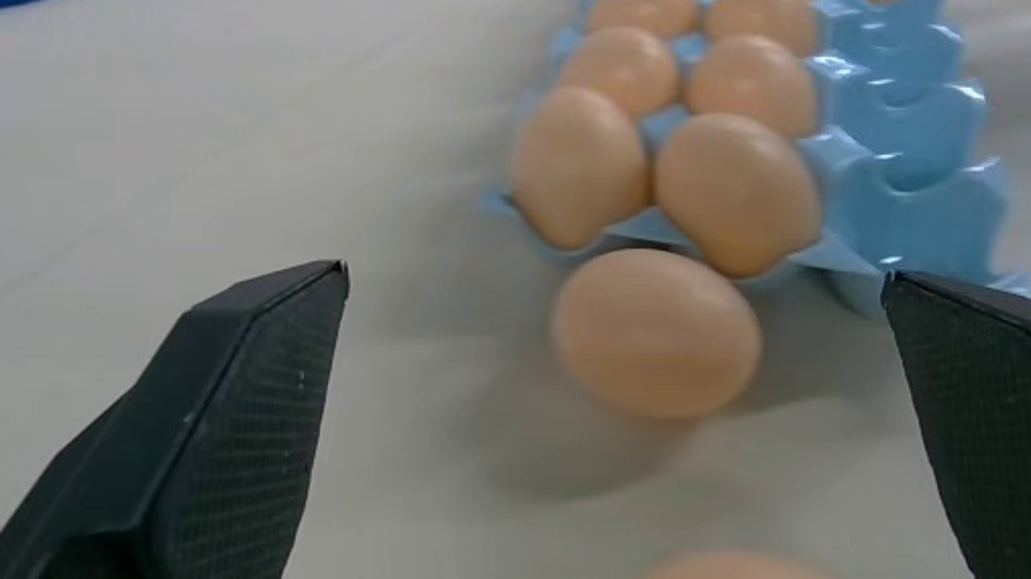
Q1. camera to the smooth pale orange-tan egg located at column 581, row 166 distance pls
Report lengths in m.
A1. 0.223m

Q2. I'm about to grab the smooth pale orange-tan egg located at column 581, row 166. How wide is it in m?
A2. 0.041m

